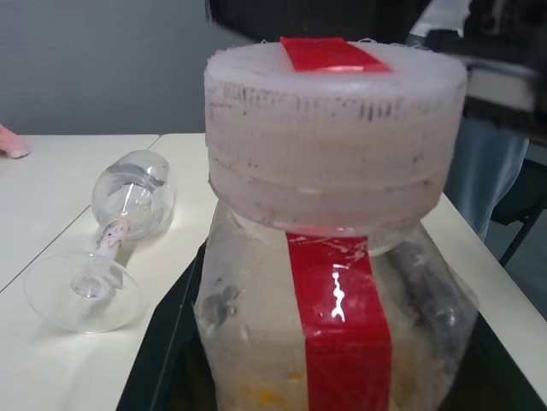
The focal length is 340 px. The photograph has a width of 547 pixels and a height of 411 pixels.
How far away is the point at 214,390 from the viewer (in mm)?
63

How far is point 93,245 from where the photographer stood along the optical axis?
0.319 metres

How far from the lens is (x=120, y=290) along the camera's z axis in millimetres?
221

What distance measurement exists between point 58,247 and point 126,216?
0.092 meters

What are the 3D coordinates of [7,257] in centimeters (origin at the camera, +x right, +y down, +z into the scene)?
(-24.5, 4.2, 30.5)

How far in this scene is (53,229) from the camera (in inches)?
13.41

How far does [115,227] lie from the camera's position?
266 mm

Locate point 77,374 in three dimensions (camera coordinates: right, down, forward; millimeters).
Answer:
(-121, 100, 205)

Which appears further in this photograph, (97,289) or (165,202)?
(165,202)

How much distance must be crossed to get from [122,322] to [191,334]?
206 millimetres

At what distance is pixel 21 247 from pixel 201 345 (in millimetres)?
344

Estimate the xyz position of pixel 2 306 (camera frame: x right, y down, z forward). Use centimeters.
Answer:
(-20.6, 7.2, 25.3)

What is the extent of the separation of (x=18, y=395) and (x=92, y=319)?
5.3cm

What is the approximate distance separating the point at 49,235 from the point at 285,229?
0.357m

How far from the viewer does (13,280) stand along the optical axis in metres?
0.280

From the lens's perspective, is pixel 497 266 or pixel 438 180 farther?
pixel 497 266

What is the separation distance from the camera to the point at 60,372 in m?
0.206

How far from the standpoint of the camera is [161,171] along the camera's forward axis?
1.069 ft

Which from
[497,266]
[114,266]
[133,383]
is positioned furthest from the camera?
[497,266]

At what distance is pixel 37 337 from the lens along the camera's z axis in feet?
0.748

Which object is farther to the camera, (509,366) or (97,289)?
(97,289)

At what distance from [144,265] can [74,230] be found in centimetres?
10.5

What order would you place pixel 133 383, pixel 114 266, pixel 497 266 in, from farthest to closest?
pixel 497 266 → pixel 114 266 → pixel 133 383
